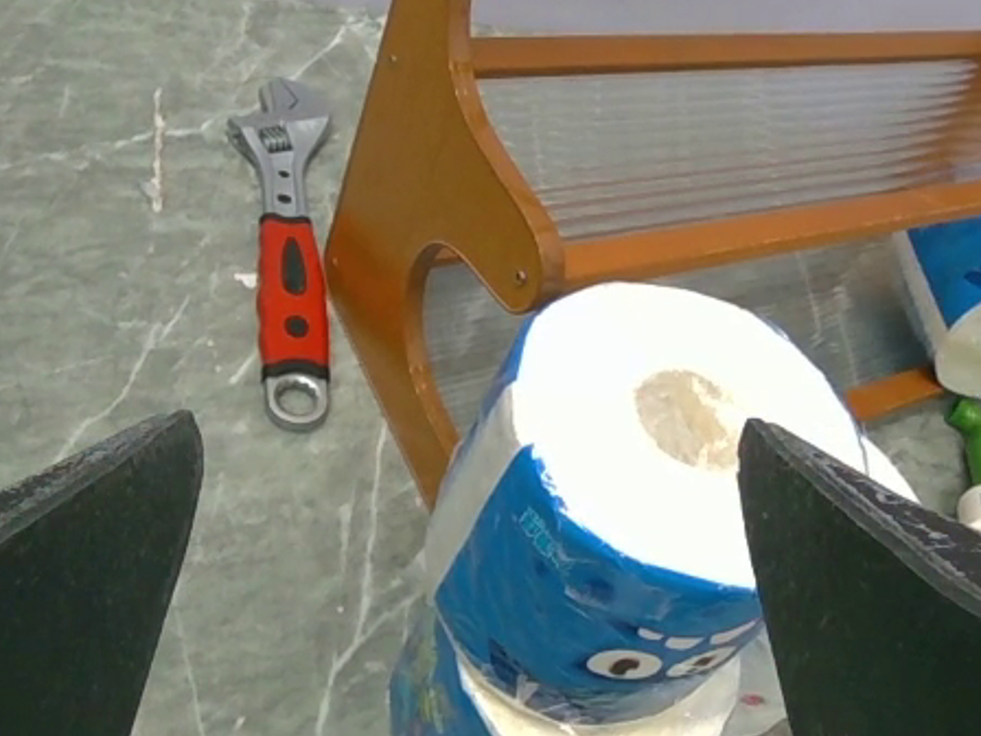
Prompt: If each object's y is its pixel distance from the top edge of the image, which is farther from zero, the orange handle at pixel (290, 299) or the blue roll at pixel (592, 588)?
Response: the blue roll

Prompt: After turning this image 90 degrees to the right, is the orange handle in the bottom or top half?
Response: top

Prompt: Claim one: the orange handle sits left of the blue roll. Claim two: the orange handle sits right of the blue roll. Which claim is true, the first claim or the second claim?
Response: the first claim

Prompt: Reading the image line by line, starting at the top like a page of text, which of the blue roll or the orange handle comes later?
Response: the blue roll

